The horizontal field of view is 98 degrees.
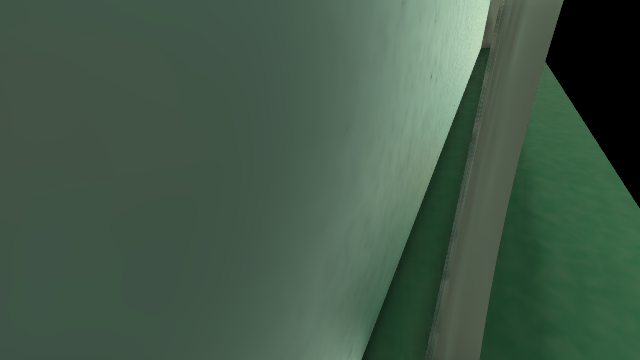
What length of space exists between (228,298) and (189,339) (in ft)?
0.082

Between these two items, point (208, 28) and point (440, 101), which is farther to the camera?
point (440, 101)

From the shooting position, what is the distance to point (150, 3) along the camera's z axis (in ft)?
0.292

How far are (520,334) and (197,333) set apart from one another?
618mm

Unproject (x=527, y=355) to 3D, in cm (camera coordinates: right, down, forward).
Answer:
(36.4, 30.8, 49.0)

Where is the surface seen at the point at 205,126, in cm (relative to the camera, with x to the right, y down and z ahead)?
(-4.8, -2.2, 11.6)

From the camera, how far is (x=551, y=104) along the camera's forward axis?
154.5 centimetres

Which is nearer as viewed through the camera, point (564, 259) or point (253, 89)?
point (253, 89)

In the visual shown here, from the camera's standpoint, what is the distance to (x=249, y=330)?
173mm

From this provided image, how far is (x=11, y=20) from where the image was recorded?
0.210 ft

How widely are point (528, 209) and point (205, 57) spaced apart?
97.3cm

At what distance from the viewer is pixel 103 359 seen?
97mm

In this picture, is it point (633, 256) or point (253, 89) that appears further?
point (633, 256)

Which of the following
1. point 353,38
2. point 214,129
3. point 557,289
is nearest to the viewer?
point 214,129

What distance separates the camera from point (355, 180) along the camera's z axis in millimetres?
293

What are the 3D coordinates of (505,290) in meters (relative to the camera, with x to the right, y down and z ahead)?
(0.399, 0.237, 0.600)

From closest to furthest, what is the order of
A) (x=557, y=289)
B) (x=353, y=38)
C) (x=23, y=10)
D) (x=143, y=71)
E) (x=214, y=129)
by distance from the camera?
(x=23, y=10), (x=143, y=71), (x=214, y=129), (x=353, y=38), (x=557, y=289)

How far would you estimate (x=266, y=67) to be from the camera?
0.464 ft

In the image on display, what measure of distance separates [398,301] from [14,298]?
2.046 ft

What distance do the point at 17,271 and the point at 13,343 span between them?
2.0 centimetres

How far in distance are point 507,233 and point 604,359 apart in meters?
0.313

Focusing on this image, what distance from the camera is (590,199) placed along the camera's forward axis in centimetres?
83.3

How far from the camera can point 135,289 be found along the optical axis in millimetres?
103
